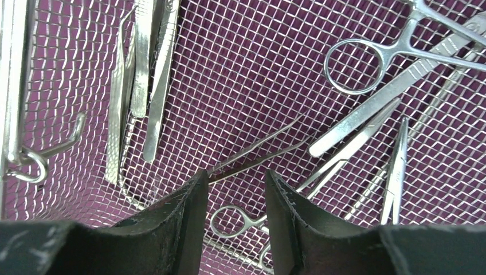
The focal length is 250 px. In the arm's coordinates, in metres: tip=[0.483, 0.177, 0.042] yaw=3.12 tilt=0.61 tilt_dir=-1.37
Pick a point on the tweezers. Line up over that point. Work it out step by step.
Tweezers: at (161, 97)
Spot straight below the gripper: (239, 166)
Offset right in the image ≈ -0.048 m
Offset up in the image ≈ 0.043 m
Image right, in the arm's axes = (cos(yaw), sin(yaw)) = (cos(3.12), sin(3.12)) = (-1.000, 0.022)
Image up, in the arm's axes = (-sin(yaw), cos(yaw)) = (-0.022, -1.000)
Move = offset right × image right + offset up × image up = -0.048 × (-1.000, 0.022) + 0.043 × (-0.022, -1.000) = (0.047, -0.044) m
New position = tip + move = (0.483, 0.177) + (0.047, -0.044) = (0.530, 0.133) m
Distance to move = √(0.047² + (-0.044)²) = 0.064 m
Lined up before moving (within 0.02 m)? 0.064 ≥ 0.02, so no
